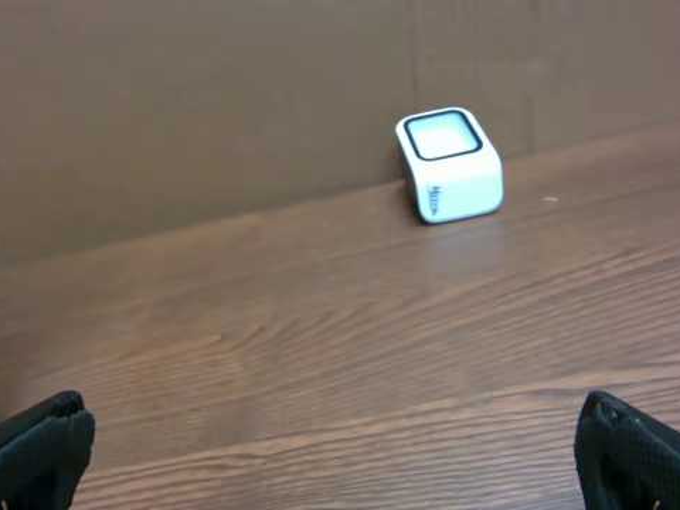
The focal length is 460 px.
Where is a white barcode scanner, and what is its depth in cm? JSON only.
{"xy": [455, 177], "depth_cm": 47.2}
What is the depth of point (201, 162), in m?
0.613
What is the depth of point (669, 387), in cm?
27.2
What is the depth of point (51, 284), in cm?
56.5
